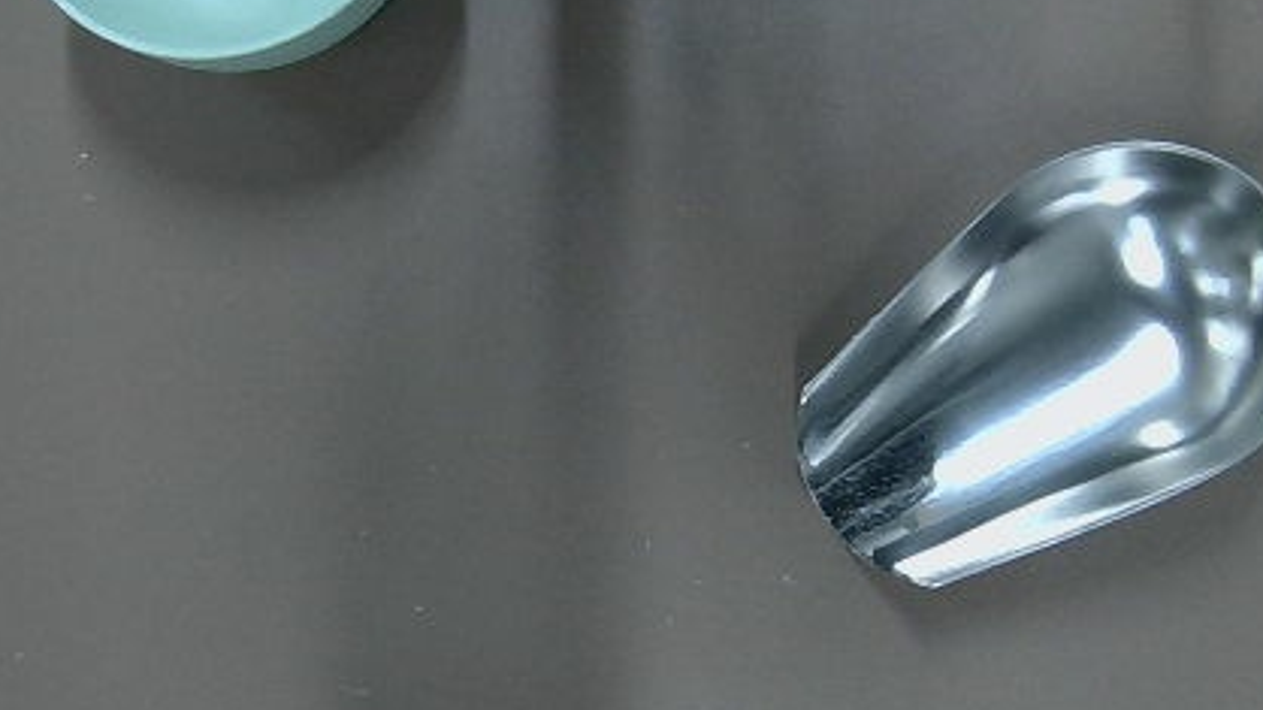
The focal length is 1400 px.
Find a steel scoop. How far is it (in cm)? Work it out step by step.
Location: (1107, 339)
Edge pixels: (1132, 143), (1260, 443)
Span in pixels = sqrt((1260 - 1132)^2 + (443 - 143)^2) = 326 px
Physical span: about 9.1 cm
Depth = focal length * physical span / span in pixels = 1400 * 9.1 / 326 = 39.1 cm
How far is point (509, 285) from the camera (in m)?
0.45
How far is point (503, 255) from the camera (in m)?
0.45
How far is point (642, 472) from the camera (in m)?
0.44
